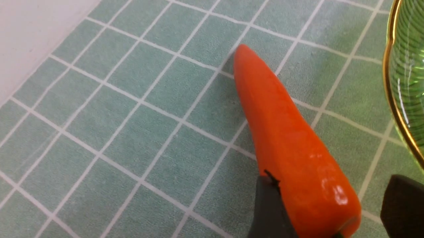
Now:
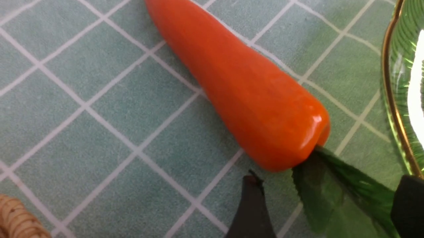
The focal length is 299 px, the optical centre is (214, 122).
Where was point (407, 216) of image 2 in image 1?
on the gripper
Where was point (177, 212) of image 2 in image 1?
out of view
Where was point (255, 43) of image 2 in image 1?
hidden
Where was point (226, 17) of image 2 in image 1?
hidden
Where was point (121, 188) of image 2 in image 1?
out of view
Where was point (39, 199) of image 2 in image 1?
out of view
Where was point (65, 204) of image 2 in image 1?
out of view
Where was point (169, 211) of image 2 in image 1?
out of view
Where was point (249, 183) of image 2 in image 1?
on the gripper
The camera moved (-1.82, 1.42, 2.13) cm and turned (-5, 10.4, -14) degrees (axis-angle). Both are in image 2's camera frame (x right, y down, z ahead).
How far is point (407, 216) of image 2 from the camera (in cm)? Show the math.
Same point in image 1: it moves with the camera, so can't triangulate
Depth by eye ≈ 10.8 cm
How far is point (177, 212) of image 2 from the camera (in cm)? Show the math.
Same point in image 1: out of view, so can't triangulate
Depth by eye ≈ 14.8 cm
